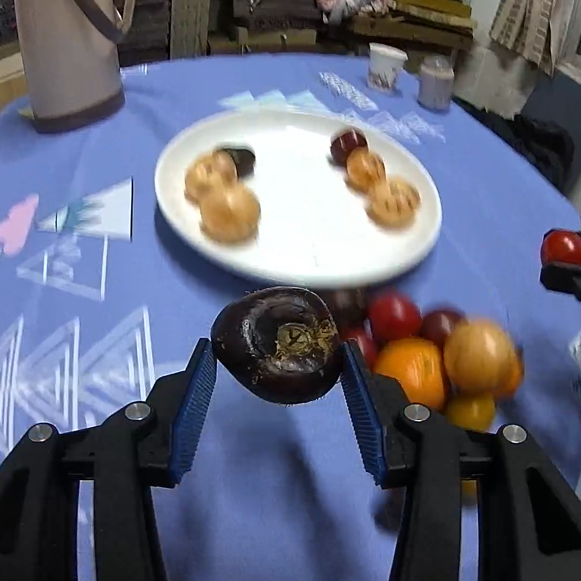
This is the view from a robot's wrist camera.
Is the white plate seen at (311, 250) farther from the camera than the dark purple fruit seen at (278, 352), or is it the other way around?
white plate
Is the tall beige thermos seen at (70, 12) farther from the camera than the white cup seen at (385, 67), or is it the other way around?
white cup
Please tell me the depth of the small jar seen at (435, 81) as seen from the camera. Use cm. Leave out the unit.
49.4
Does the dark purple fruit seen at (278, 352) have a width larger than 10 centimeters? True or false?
false
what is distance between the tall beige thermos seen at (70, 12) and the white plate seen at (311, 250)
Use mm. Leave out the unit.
427
